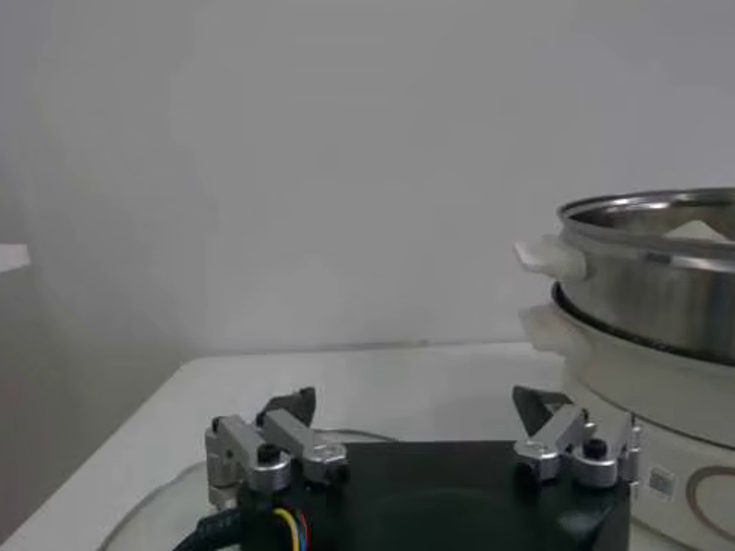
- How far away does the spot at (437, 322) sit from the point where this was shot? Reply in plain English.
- 70.9 cm, roughly.
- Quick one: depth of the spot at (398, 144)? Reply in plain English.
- The spot at (398, 144) sits about 65.0 cm away.
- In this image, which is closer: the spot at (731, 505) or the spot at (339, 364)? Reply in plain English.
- Looks like the spot at (731, 505).
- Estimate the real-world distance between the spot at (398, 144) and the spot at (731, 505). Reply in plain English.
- Just about 51.3 cm.
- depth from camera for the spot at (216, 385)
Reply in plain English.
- Approximately 64.1 cm.
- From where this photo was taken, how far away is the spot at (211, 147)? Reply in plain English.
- It's about 67.5 cm away.
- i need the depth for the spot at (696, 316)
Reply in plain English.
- 27.7 cm or so.
